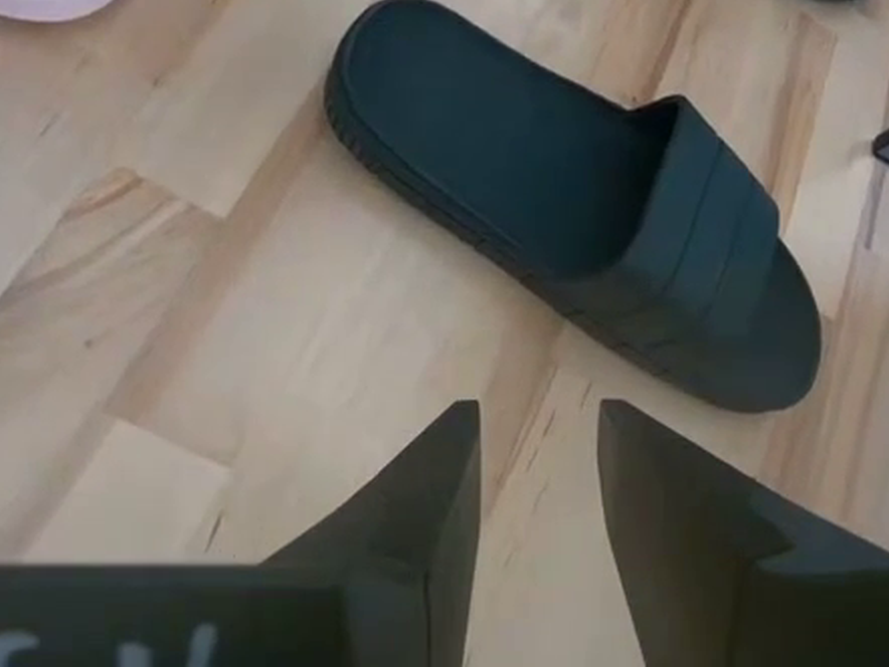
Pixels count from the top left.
the black slide at pixel (x=600, y=193) forward separation from the jaw tips along the approach axis (centimetres): 17
the black slide at pixel (x=600, y=193) left/right from fingers (centimetres; positive means left): -4
